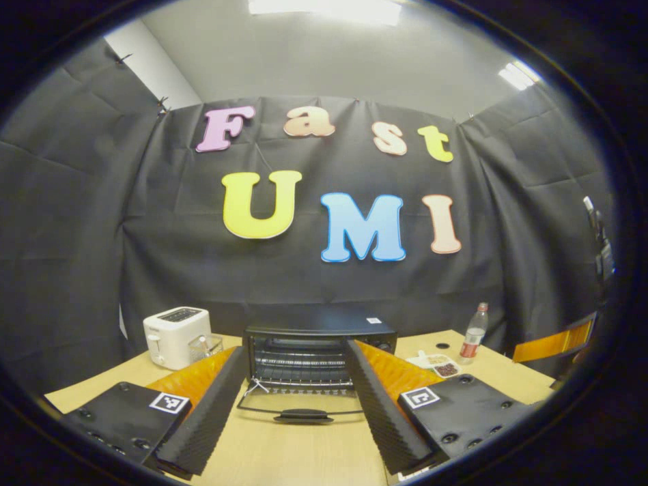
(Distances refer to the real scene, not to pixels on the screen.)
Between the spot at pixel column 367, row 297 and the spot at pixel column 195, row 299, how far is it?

Straight line: 71.9 cm.

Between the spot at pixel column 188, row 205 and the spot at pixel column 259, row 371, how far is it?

Straight line: 80.3 cm.

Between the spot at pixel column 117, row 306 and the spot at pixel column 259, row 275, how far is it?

Straight line: 68.3 cm.

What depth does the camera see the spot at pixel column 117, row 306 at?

That's 57.6 cm.

